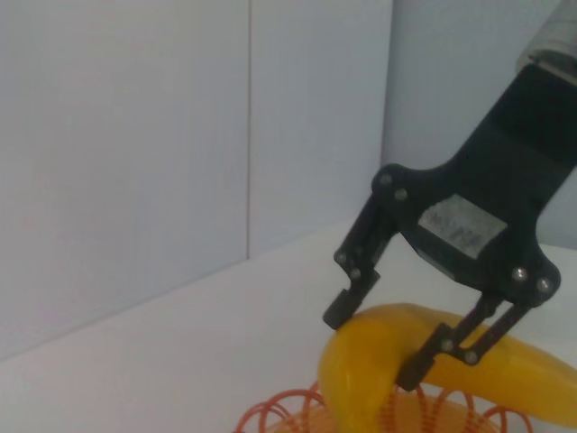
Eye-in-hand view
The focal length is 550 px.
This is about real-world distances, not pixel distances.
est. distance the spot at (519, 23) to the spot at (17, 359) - 743 mm
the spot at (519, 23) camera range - 774 mm
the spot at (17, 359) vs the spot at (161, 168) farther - the spot at (161, 168)
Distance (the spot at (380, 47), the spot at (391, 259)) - 349 mm
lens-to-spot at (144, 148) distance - 508 mm
